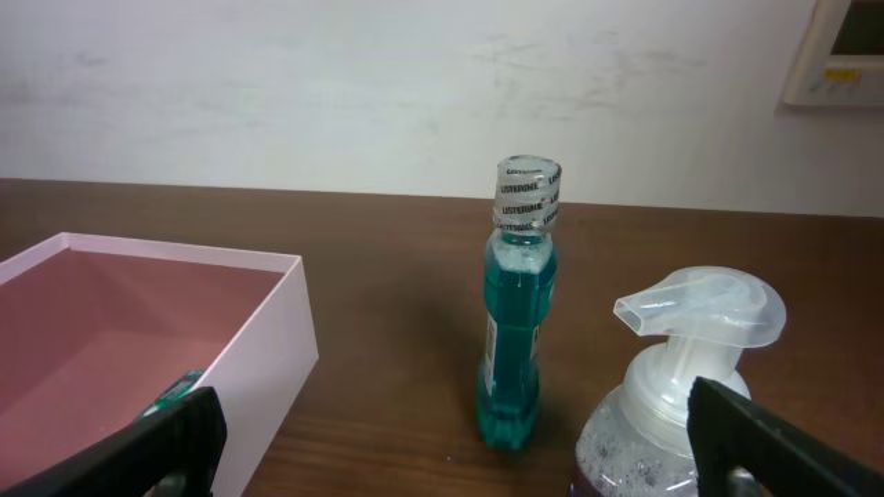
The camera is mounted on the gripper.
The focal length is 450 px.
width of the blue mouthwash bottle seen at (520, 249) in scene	0.032 m
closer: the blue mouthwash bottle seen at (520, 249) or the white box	the blue mouthwash bottle
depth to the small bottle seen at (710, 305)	0.139 m
